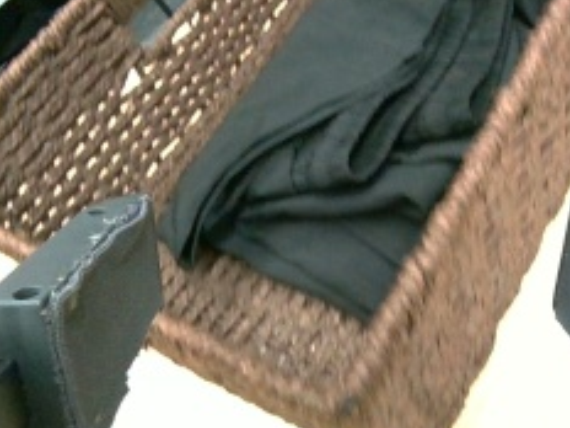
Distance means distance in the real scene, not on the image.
Q: Straight-line distance, the spot at (347, 217) to the spot at (455, 121)? Roughly is fine. Tell me briefly.
A: Estimated: 0.07 metres.
Q: Which of these two is further from the camera: the spot at (347, 217), the spot at (205, 6)? Tell me briefly.
A: The spot at (205, 6) is deeper.
Q: Distance from camera: which is greater, the spot at (8, 158) or the spot at (163, 92)? Tell me briefly.
A: The spot at (163, 92) is further away.
Q: I need the actual distance from the spot at (163, 92) to the spot at (259, 30), not the on-screen one. Roughly is fine. Tell me briefly.
A: Straight line: 0.10 metres.
Q: From where this photo was taken, how far away is the spot at (531, 131)? Roughly is fine. Tell me briefly.
A: Depth: 0.19 metres.
Q: I need to know which of the spot at (259, 30) and the spot at (455, 121) is farther from the camera. Tell me briefly.
A: My answer is the spot at (259, 30).
Q: how far between the spot at (531, 131) and the spot at (8, 158)
Roughly is fine. Tell me briefly.
A: approx 0.27 metres
